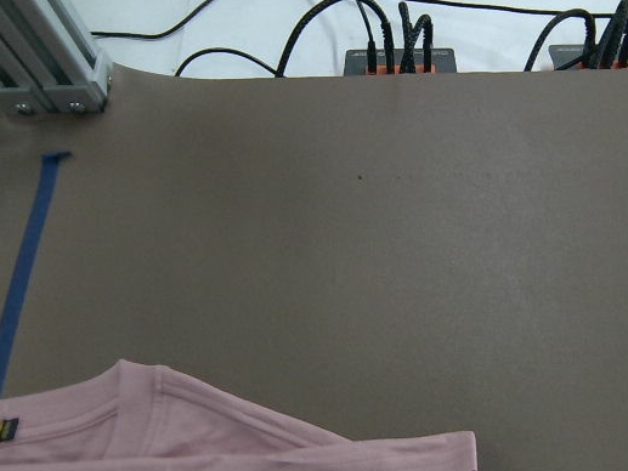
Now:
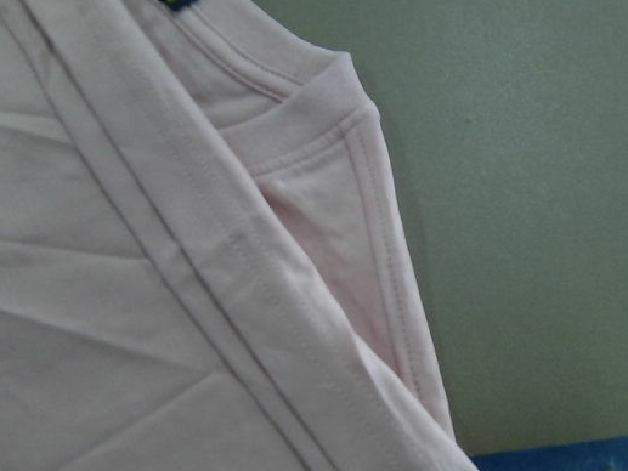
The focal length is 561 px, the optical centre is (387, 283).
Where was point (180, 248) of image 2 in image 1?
out of view
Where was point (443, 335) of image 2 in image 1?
out of view
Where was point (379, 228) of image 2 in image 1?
out of view
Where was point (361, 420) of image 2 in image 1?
out of view
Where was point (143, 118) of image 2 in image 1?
out of view
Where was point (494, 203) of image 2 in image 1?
out of view
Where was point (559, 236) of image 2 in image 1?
out of view
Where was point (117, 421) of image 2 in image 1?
out of view
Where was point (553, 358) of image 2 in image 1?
out of view
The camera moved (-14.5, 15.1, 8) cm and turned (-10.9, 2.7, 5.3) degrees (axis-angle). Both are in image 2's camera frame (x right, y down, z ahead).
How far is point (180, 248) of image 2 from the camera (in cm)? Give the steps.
Match in image 1: out of view, so can't triangulate
Estimated depth ≈ 17.3 cm
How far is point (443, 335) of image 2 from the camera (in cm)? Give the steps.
Match in image 1: out of view, so can't triangulate
Estimated depth ≈ 16.8 cm
